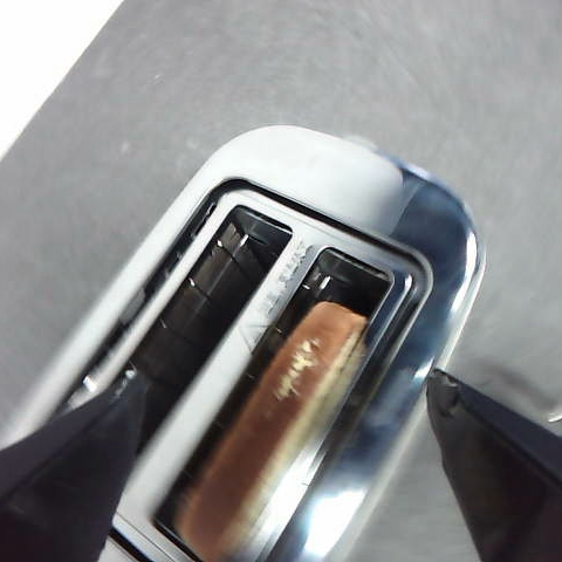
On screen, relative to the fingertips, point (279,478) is lower.
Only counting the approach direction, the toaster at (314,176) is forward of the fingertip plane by 6 in.
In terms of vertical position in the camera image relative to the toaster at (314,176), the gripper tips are further down.
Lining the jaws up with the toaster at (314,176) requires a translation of 1 in to the right and 1 in up.
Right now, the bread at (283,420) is 2 in from the gripper tips.
